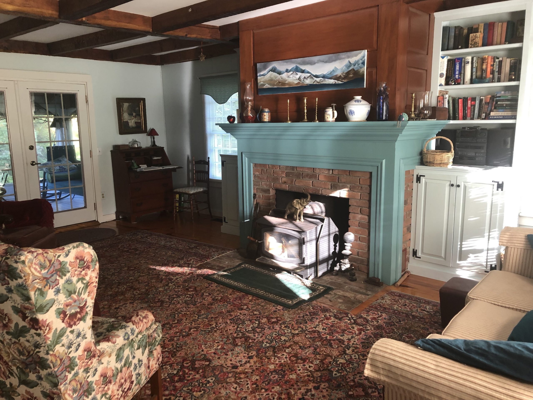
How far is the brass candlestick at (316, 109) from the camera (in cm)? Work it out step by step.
Endpoints: (315, 98), (315, 122)
Real span ≈ 22.8 cm
Span in pixels = 122 - 98 = 24 px
Focal length ≈ 410 px
Distance from the camera = focal length × real span / span in pixels = 410 × 22.8 / 24 = 389.5 cm
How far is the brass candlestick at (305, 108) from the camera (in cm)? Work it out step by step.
Endpoints: (305, 97), (305, 122)
Real span ≈ 23.9 cm
Span in pixels = 122 - 97 = 25 px
Distance from the camera = focal length × real span / span in pixels = 410 × 23.9 / 25 = 392.0 cm
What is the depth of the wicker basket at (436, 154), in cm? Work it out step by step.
Endpoints: (422, 152), (454, 152)
Real span ≈ 28.2 cm
Span in pixels = 454 - 422 = 32 px
Distance from the camera = focal length × real span / span in pixels = 410 × 28.2 / 32 = 361.3 cm
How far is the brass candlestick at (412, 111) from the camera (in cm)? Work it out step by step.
Endpoints: (412, 93), (414, 120)
Real span ≈ 23.3 cm
Span in pixels = √((414 - 412)² + (120 - 93)²) = 27 px
Distance from the camera = focal length × real span / span in pixels = 410 × 23.3 / 27 = 353.8 cm
